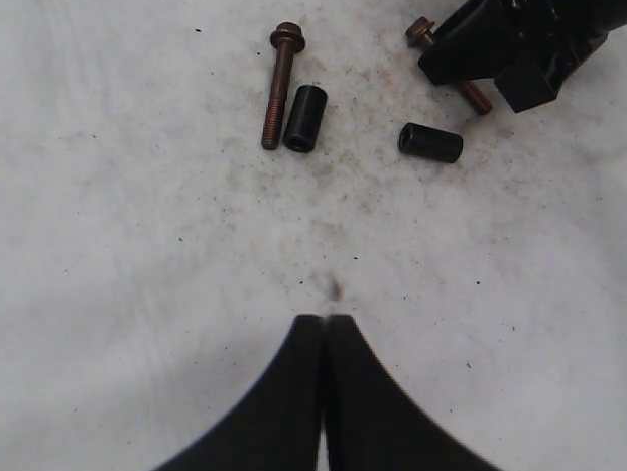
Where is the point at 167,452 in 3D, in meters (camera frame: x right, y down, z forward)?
(-0.061, 0.090, 0.214)

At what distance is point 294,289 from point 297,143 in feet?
0.264

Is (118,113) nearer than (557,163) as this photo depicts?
Yes

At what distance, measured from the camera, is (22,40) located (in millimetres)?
243

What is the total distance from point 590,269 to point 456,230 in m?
0.096

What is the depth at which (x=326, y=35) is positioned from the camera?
303mm

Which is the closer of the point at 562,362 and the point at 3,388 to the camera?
the point at 3,388

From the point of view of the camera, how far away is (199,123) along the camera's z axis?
0.260 meters

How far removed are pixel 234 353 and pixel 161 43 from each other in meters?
0.168

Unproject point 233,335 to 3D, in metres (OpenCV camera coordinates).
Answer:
(-0.038, 0.047, 0.236)

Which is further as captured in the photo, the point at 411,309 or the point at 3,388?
the point at 411,309

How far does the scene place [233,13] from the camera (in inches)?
11.28

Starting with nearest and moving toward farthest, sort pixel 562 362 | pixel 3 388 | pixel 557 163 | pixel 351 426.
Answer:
pixel 351 426 → pixel 3 388 → pixel 562 362 → pixel 557 163

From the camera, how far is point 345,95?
0.969ft

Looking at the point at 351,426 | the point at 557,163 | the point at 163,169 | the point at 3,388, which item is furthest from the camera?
the point at 557,163

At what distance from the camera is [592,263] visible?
12.51 inches

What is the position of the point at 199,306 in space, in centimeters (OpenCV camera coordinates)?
(-5.3, 3.3, 23.4)

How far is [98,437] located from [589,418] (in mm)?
254

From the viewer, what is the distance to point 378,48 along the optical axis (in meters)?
0.314

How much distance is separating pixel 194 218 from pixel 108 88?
0.080 meters

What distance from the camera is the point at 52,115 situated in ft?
0.780

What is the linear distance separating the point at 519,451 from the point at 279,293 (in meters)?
0.150

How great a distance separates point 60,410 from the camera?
206 mm
